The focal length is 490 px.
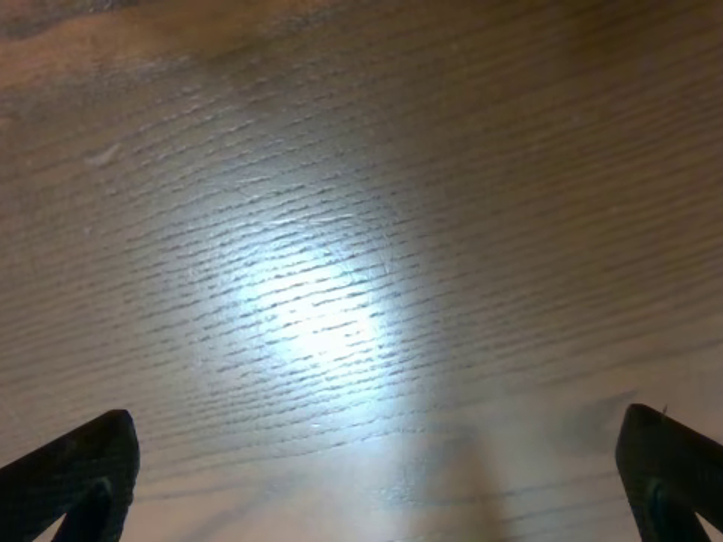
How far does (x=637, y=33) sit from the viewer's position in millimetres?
145

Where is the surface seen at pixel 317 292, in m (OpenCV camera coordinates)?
(-0.016, 0.008, 0.184)

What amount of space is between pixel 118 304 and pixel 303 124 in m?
0.098

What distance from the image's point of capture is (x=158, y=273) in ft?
0.585

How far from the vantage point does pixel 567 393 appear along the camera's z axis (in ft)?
0.697

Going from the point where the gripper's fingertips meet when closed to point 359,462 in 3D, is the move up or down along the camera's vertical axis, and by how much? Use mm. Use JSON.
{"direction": "down", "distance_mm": 55}

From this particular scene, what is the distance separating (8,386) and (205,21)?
0.165m

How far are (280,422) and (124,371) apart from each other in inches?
2.66

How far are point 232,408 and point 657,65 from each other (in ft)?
0.662

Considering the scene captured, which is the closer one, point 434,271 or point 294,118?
point 294,118

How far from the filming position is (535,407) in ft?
0.708

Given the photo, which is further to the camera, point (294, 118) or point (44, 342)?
point (44, 342)

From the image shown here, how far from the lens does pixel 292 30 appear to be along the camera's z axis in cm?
14.2

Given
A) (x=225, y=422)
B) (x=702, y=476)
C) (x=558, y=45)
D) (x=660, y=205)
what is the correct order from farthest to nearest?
(x=225, y=422)
(x=660, y=205)
(x=558, y=45)
(x=702, y=476)

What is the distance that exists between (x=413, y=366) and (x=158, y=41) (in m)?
0.146

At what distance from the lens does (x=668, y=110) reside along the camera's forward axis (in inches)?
6.13

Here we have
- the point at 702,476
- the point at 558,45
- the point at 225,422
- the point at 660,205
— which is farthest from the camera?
the point at 225,422

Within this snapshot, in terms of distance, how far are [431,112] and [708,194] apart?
0.106 m

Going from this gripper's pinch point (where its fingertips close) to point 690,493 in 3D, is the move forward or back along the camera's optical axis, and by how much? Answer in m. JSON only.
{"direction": "back", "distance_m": 0.024}

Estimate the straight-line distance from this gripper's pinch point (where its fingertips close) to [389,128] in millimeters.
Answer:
101

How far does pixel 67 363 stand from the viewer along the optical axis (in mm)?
196

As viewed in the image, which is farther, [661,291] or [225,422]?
[225,422]

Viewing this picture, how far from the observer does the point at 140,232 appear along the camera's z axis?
0.171m

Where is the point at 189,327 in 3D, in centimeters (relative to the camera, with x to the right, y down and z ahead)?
(-6.6, 2.2, 19.0)

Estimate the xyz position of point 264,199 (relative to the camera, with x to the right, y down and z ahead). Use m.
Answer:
(-0.033, -0.024, 0.166)

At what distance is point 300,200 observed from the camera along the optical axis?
6.58 inches

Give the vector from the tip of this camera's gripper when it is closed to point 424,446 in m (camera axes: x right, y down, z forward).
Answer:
(0.027, 0.046, 0.130)
